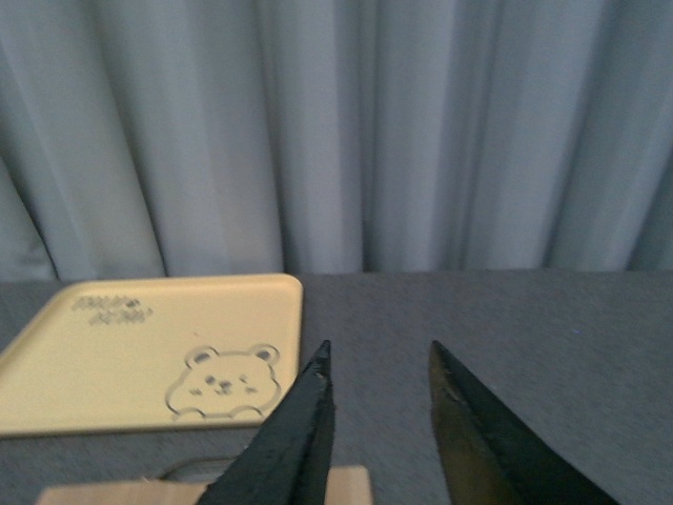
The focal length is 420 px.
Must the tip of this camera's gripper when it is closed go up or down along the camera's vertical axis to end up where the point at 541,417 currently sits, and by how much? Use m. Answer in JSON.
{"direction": "down", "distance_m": 0.120}

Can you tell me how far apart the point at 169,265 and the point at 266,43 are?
31.9cm

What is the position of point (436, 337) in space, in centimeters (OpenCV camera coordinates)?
(11.1, 8.9, 46.6)

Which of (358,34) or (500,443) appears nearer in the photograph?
(500,443)

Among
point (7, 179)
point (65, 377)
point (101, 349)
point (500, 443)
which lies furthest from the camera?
point (7, 179)

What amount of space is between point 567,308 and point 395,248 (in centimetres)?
22.9

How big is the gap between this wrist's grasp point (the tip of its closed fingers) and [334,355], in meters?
0.354

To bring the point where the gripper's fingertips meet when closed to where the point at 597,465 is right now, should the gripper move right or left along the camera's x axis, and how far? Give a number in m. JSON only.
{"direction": "right", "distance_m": 0.200}

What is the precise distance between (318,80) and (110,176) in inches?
10.52

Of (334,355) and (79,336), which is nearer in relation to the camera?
(334,355)

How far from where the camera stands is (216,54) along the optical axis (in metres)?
0.430

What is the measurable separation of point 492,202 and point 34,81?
0.543m

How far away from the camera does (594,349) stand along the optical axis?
0.443 meters

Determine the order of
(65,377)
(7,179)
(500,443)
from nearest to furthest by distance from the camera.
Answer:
1. (500,443)
2. (65,377)
3. (7,179)

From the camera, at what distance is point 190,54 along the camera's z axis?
425mm

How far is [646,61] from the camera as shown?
1.519 feet

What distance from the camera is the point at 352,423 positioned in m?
0.370

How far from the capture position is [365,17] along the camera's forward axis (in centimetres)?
45.2

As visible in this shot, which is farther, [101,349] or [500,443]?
[101,349]

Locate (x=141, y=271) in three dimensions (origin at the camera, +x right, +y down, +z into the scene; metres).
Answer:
(-0.268, 0.020, 0.572)

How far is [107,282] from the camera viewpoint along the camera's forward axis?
21.93 inches

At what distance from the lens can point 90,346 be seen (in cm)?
46.3

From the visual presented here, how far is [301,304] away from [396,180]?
20.4 centimetres

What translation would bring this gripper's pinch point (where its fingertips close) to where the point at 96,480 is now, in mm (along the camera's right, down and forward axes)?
(-198, 153, 227)

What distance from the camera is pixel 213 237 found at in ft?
1.794

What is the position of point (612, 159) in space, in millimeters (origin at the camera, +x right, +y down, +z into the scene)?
(347, -124, 522)

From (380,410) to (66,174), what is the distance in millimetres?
429
